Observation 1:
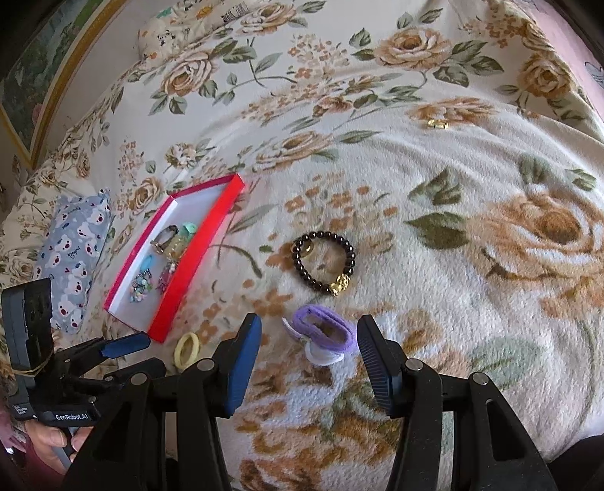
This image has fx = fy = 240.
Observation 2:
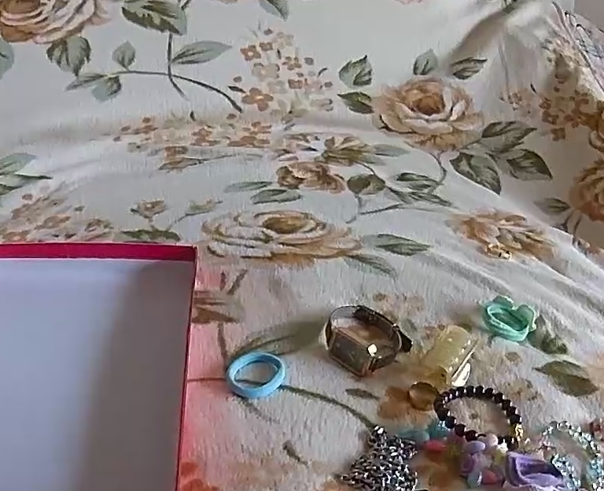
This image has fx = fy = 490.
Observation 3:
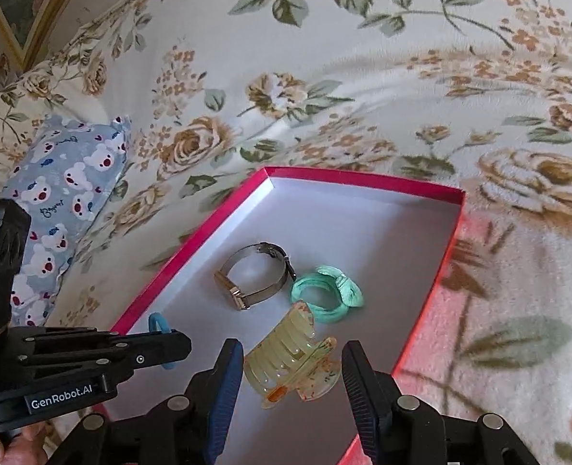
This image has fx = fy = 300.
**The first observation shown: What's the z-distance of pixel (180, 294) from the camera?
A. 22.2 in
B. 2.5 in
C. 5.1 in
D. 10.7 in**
D. 10.7 in

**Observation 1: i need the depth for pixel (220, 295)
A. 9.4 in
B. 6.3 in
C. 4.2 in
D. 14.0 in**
A. 9.4 in

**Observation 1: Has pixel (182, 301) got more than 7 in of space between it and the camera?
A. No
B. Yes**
B. Yes

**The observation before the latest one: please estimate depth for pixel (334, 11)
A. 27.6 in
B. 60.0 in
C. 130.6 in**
A. 27.6 in

